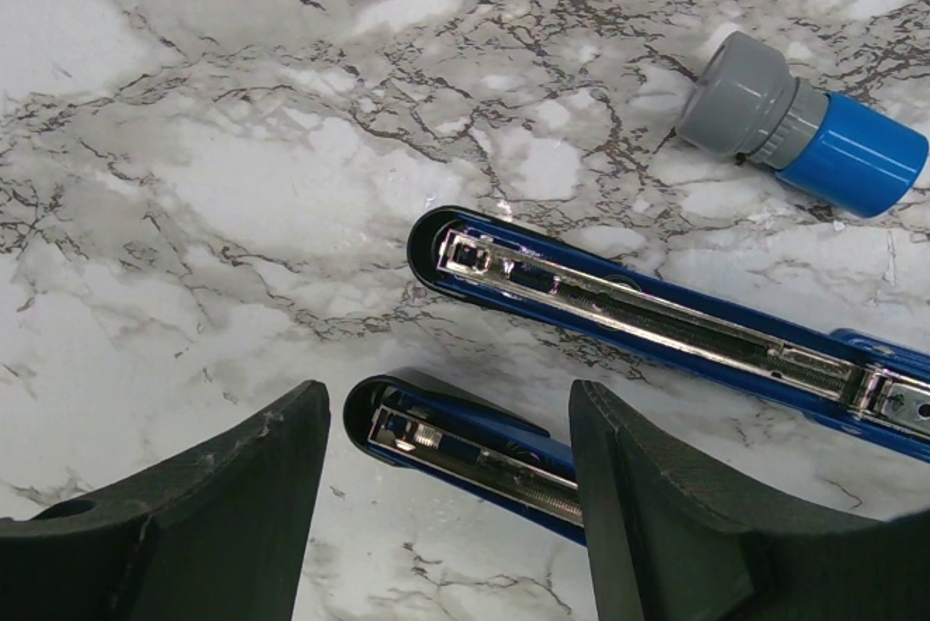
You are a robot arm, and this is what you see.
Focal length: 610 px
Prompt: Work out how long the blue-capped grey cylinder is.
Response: 66mm

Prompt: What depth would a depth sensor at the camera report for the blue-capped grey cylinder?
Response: 169mm

